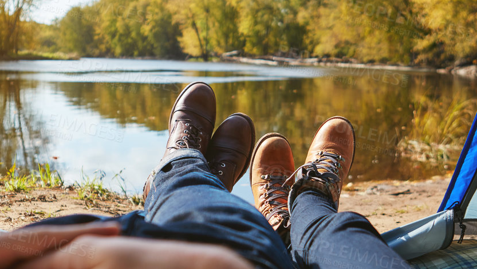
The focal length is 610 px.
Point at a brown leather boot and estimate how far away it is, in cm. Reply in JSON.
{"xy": [188, 124], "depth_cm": 116.3}
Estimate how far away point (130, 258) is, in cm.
60.3
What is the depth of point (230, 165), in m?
1.141
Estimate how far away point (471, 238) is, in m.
1.043
